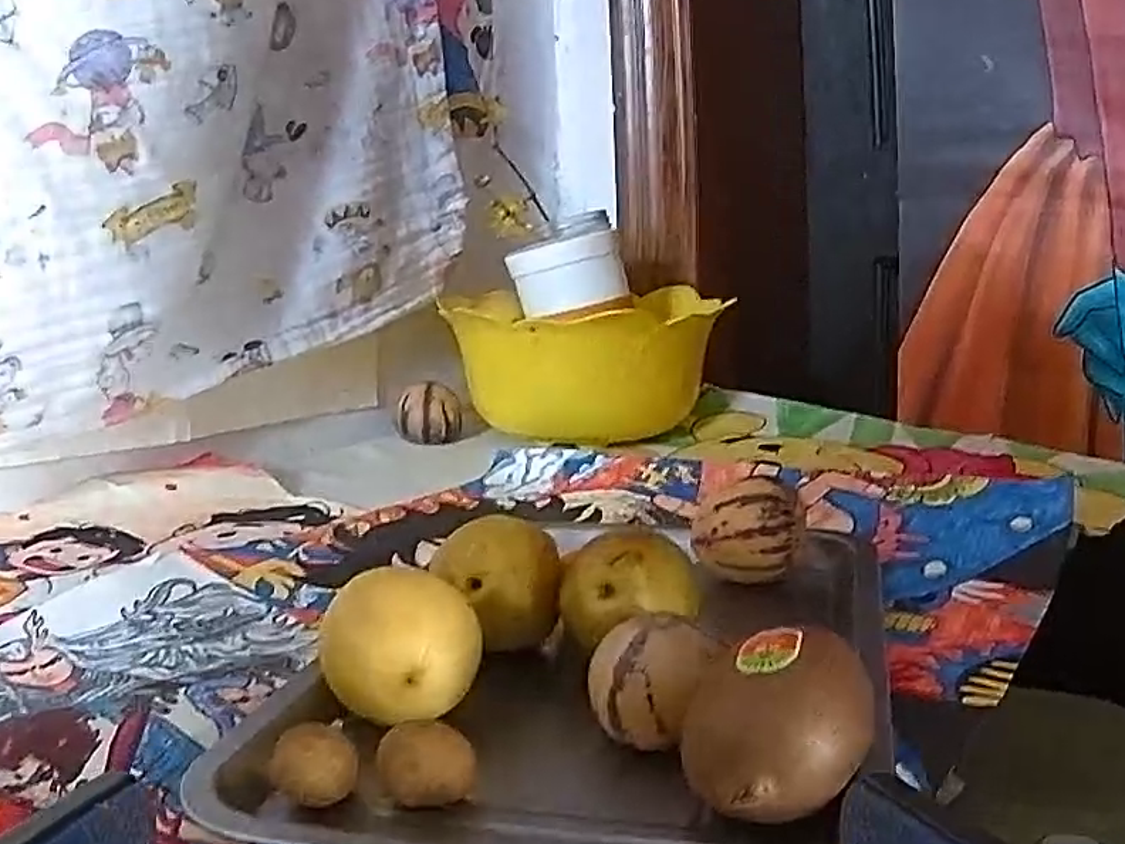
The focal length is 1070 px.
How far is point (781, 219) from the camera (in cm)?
96.9
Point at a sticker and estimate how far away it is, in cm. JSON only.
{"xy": [769, 651], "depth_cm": 28.4}
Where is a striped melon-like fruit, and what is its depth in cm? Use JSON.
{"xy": [647, 681], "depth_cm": 32.4}
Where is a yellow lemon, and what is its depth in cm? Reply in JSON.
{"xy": [402, 645], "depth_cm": 34.4}
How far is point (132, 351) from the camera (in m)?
0.600
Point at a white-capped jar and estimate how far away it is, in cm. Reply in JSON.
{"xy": [568, 273], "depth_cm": 72.5}
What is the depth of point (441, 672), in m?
0.345
